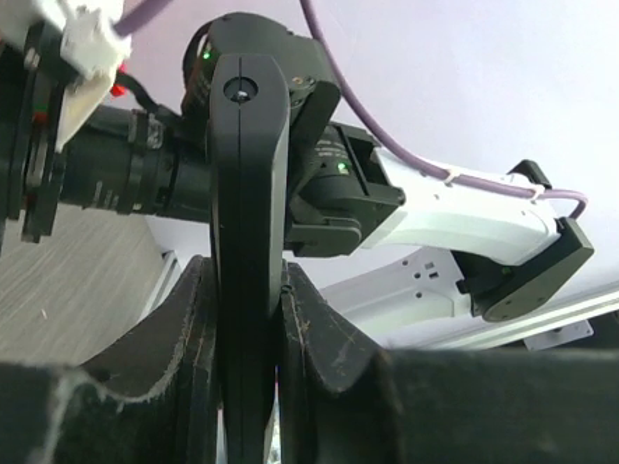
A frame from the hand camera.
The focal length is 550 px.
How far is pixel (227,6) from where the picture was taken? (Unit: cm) 74.7 cm
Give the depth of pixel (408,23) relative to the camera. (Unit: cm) 77.4 cm
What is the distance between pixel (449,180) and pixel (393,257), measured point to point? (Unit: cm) 49.9 cm
